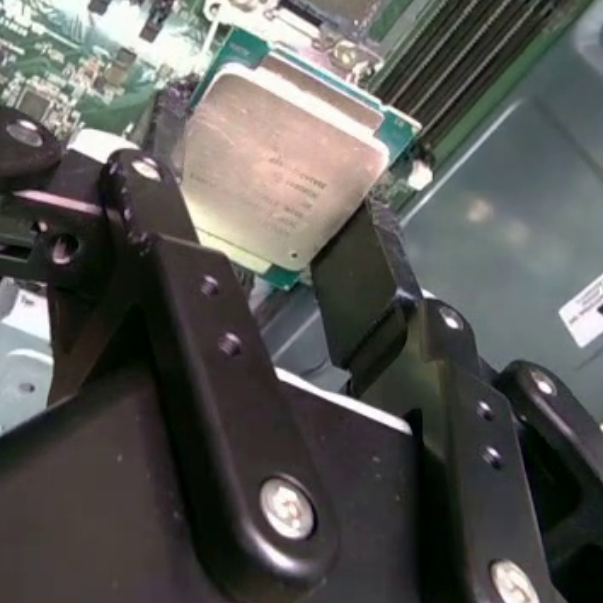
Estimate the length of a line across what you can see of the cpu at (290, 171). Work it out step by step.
Actual span ≈ 4.3 cm
Endpoints: (189, 113), (355, 209)
Span in pixels = sqrt((355 - 189)^2 + (209 - 113)^2) = 192 px
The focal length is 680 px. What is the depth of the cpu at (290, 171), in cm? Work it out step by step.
Depth = focal length * actual span / span in pixels = 680 * 4.3 / 192 = 15.2 cm
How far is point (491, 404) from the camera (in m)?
0.098
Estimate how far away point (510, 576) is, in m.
0.069
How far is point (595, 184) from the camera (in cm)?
21.5
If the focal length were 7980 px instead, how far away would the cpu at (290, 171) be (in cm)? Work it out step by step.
Depth = focal length * actual span / span in pixels = 7980 * 4.3 / 192 = 178.7 cm
